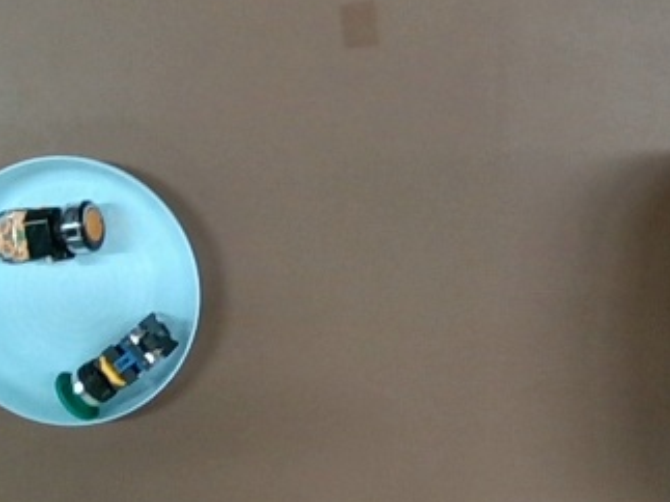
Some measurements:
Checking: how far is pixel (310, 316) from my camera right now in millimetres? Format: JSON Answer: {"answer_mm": 560}
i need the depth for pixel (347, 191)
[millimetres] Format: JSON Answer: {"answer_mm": 548}
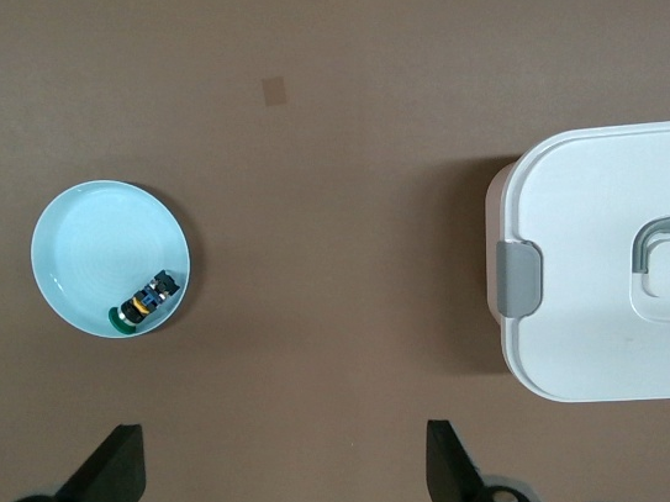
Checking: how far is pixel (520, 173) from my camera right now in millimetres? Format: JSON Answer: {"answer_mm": 397}
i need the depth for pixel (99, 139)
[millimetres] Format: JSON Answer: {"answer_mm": 537}
